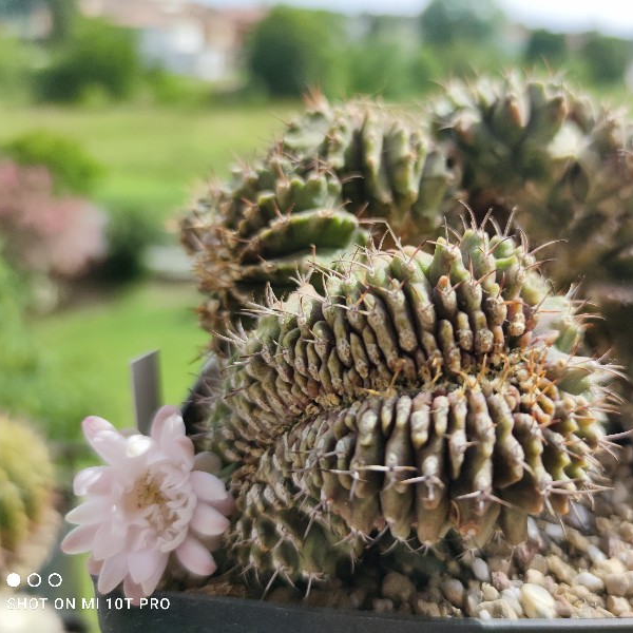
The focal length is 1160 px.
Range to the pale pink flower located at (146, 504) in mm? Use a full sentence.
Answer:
Looking through the camera, the pale pink flower located at (146, 504) is about 251 millimeters away.
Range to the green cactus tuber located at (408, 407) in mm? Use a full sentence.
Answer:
Looking through the camera, the green cactus tuber located at (408, 407) is about 227 millimeters away.
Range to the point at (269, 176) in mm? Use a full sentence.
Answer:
Looking through the camera, the point at (269, 176) is about 274 millimeters away.
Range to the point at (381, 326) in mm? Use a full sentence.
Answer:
Looking through the camera, the point at (381, 326) is about 232 millimeters away.
